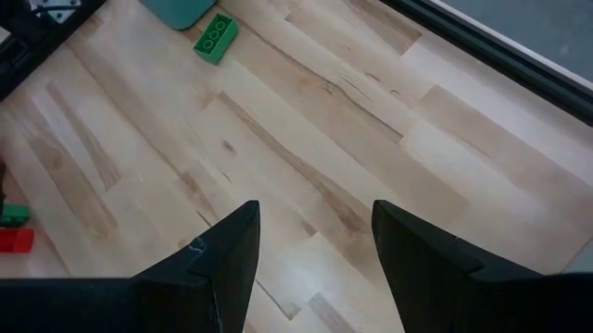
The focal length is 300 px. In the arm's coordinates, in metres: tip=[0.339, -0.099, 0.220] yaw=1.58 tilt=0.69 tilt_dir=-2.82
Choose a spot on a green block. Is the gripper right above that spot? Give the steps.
Green block: at (213, 44)
Where the gripper would land: (358, 242)
Error right in the picture ≈ -0.177 m
Error up in the picture ≈ 0.259 m
Picture right, in the arm's axes = (cos(yaw), sin(yaw)) = (cos(1.58), sin(1.58)) = (-0.009, 1.000)
Picture up, in the arm's axes = (-sin(yaw), cos(yaw)) = (-1.000, -0.009)
Move = error right × picture right + error up × picture up = -0.177 × (-0.009, 1.000) + 0.259 × (-1.000, -0.009) = (-0.257, -0.179) m
Target = tip + move = (0.339, -0.099) + (-0.257, -0.179) = (0.082, -0.278) m
Length of the move = √((-0.257)² + (-0.179)²) = 0.313 m
Lined up (within 0.02 m)? 0.313 ≥ 0.02, so no
